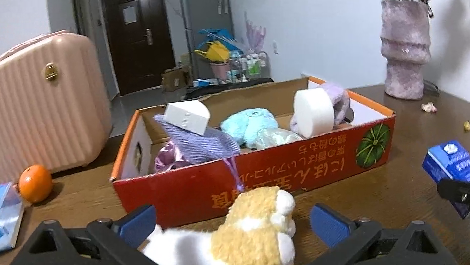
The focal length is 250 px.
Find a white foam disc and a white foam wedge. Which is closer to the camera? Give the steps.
White foam disc: at (313, 113), depth ≈ 27.5 cm
White foam wedge: at (187, 117), depth ≈ 24.2 cm
Depths: 24.2 < 27.5
Answer: white foam wedge
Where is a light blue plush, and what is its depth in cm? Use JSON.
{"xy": [249, 125], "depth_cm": 37.6}
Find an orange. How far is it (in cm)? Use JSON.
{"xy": [35, 183], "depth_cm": 29.1}
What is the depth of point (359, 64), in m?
0.944
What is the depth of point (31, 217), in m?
0.271
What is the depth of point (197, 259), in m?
0.151
